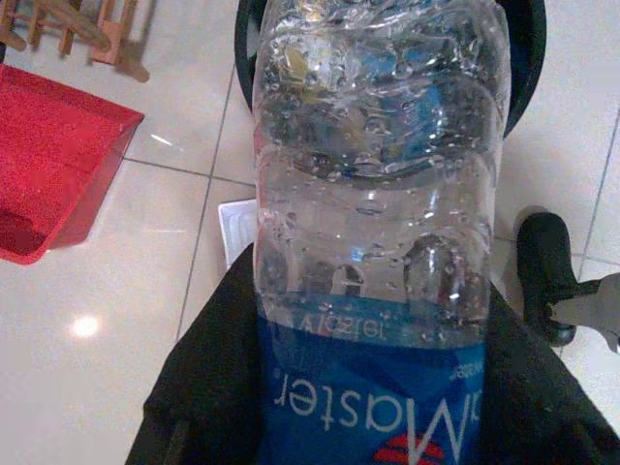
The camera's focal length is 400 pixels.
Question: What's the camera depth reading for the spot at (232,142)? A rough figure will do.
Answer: 584 mm

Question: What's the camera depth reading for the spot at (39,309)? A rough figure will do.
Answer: 604 mm

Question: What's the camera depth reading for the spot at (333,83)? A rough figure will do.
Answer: 76 mm

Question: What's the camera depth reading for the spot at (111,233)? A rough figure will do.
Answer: 595 mm

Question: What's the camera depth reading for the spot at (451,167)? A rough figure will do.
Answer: 70 mm

